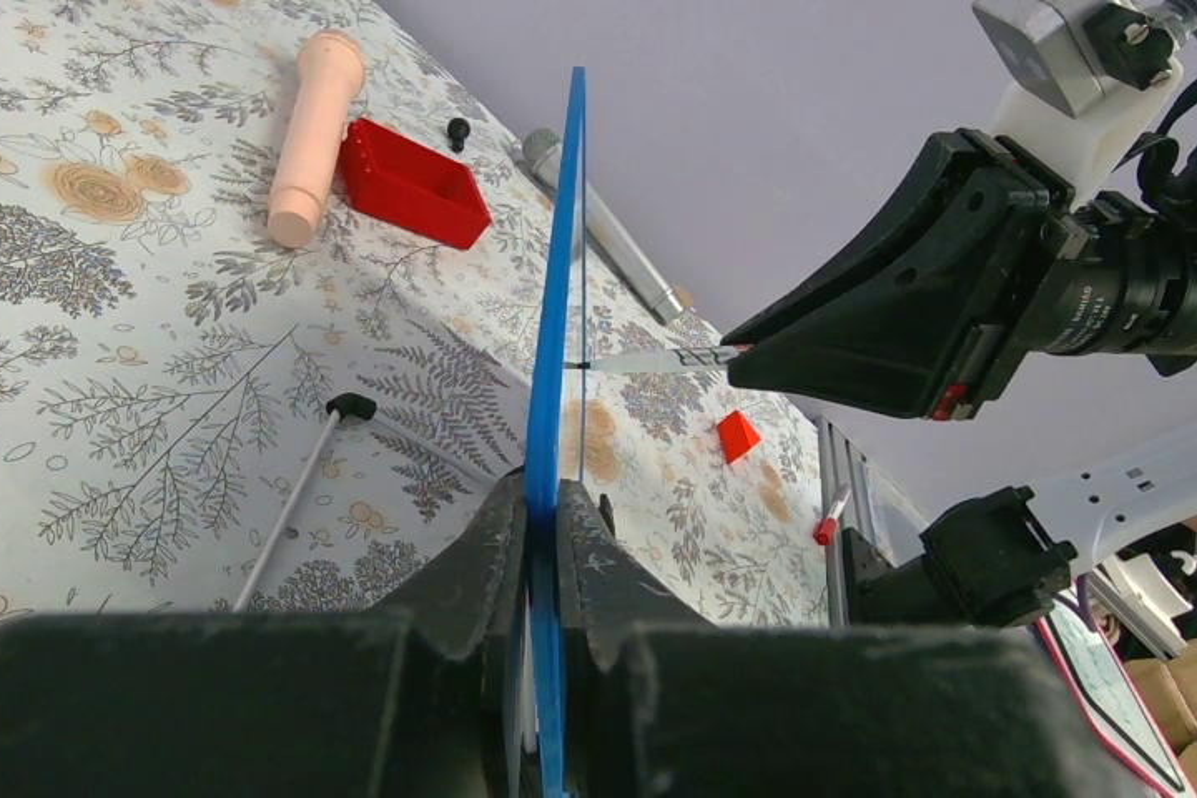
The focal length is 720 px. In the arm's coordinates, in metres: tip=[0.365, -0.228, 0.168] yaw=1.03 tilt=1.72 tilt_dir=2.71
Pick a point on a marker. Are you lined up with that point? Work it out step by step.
Marker: pixel (667, 361)
Going straight down, the gripper lands at: (249, 768)
Error right in the picture: about 0.084 m
Error up in the picture: about 0.147 m
Picture right, in the arm's axes = (cos(yaw), sin(yaw)) = (cos(1.03), sin(1.03)) = (0.515, 0.857)
Picture up, in the arm's axes = (-sin(yaw), cos(yaw)) = (-0.857, 0.515)
Move = error right * picture right + error up * picture up = 0.084 * (0.515, 0.857) + 0.147 * (-0.857, 0.515) = (-0.083, 0.148) m
Target = tip + move = (0.365, -0.228) + (-0.083, 0.148) = (0.282, -0.080) m
Distance to move = sqrt((-0.083)^2 + 0.148^2) = 0.170 m
Lined up (within 0.02 m)? 0.170 >= 0.02, so no
